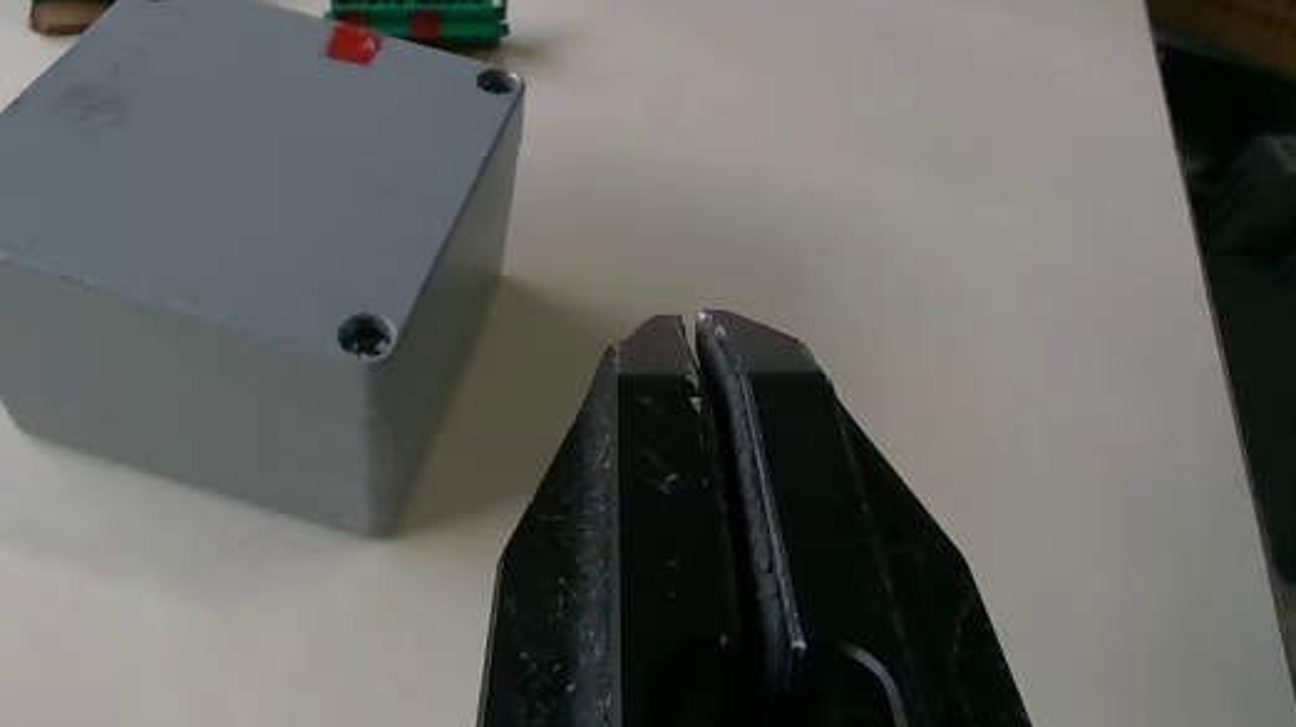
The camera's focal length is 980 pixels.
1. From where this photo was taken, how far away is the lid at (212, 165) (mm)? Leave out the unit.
156
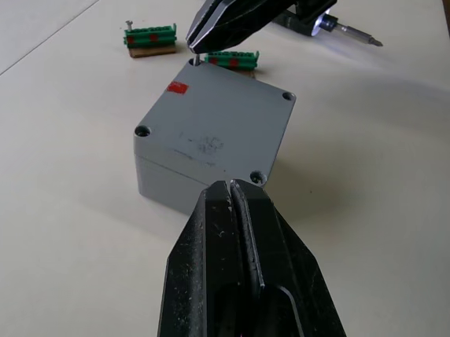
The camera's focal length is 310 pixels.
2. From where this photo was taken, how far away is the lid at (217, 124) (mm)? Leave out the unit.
168
